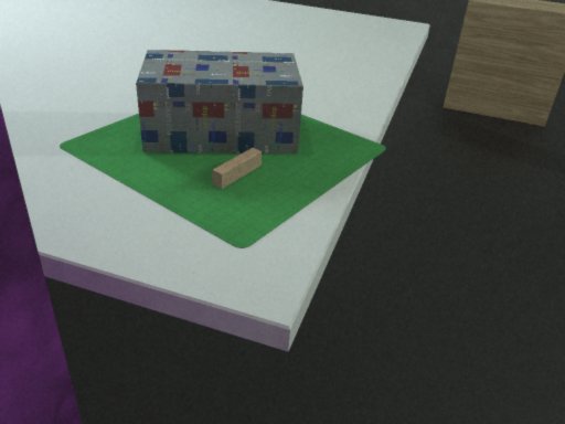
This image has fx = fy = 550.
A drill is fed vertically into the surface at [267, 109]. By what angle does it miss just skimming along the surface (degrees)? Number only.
0
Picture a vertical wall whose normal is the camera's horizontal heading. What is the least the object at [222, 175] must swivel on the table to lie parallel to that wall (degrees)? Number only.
53
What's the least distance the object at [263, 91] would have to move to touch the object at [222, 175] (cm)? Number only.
2.0
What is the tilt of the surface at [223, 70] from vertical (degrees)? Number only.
90
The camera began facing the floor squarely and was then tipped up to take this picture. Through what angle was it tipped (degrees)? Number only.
55
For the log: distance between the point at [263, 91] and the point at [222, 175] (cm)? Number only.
10.9
